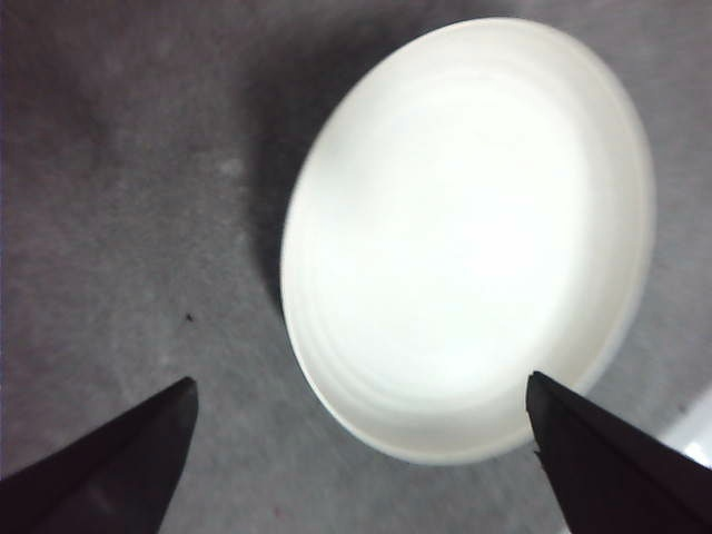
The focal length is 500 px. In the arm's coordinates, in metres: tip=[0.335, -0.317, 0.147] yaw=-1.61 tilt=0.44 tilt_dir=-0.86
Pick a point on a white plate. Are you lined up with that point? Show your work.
White plate: at (467, 234)
Spot straight below the gripper: (292, 323)
Error right in the picture ≈ 0.092 m
Error up in the picture ≈ 0.038 m
Picture right, in the arm's axes = (cos(yaw), sin(yaw)) = (cos(-1.61), sin(-1.61)) = (-0.039, -0.999)
Picture up, in the arm's axes = (-sin(yaw), cos(yaw)) = (0.999, -0.039)
Move = error right × picture right + error up × picture up = 0.092 × (-0.039, -0.999) + 0.038 × (0.999, -0.039) = (0.034, -0.093) m
Target = tip + move = (0.335, -0.317) + (0.034, -0.093) = (0.369, -0.410) m
Length of the move = √(0.034² + (-0.093)²) = 0.099 m
Lined up (within 0.02 m)? 0.099 ≥ 0.02, so no
